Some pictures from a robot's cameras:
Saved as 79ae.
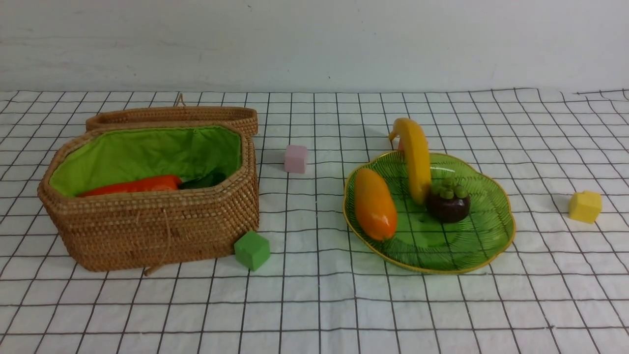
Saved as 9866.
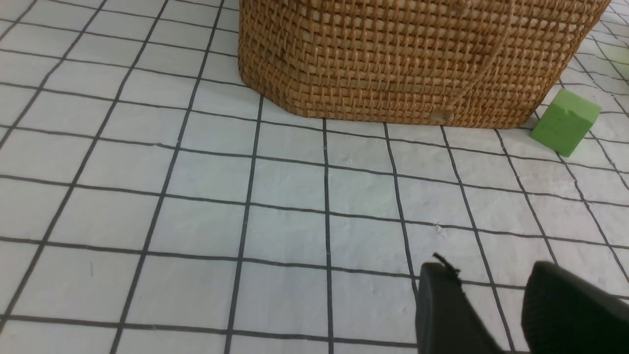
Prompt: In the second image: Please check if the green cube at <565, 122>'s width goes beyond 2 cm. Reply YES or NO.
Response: YES

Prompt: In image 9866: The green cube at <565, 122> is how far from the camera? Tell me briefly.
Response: 34 cm or so.

